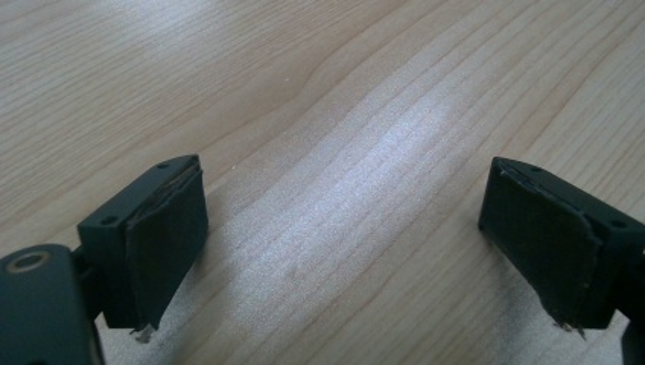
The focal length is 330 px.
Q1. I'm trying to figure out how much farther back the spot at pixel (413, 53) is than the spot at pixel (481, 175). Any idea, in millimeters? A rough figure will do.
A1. 20

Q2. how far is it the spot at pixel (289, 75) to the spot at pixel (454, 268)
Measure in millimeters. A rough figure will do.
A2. 89

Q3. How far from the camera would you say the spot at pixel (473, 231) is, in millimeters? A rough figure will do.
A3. 105

